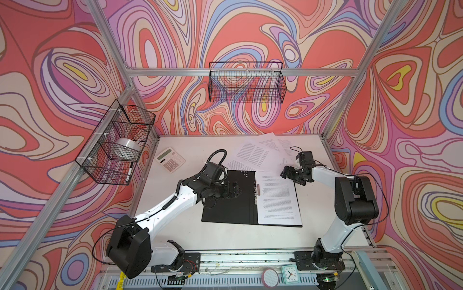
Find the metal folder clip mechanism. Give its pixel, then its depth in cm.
(257, 186), 96.8 cm
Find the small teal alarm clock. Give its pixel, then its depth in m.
(290, 273), 0.705 m
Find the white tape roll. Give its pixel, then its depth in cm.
(127, 144), 75.0 cm
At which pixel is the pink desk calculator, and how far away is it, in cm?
(169, 158), 107.9 cm
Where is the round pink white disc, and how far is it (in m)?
(270, 278), 0.679 m
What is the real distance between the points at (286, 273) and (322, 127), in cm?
95.3
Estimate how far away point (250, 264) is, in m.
0.758
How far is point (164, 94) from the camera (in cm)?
103.5
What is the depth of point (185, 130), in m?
1.246
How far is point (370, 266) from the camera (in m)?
0.697
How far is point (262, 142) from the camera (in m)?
1.207
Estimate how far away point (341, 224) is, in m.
0.544
